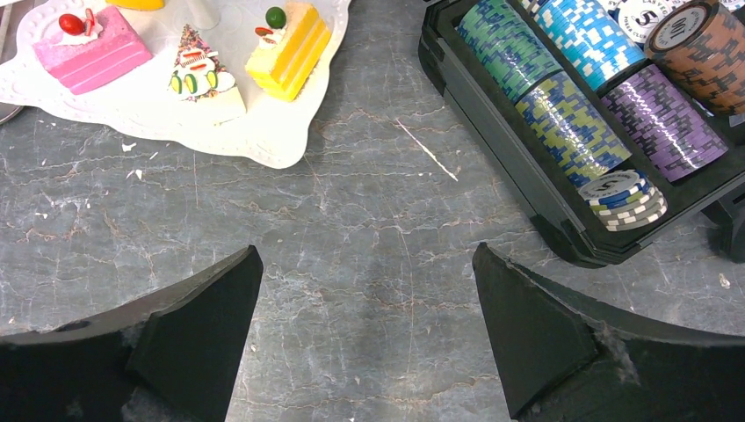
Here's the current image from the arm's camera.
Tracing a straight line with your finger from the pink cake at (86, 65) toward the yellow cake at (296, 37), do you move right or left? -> Right.
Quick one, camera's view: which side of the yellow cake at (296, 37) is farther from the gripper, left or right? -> Left.
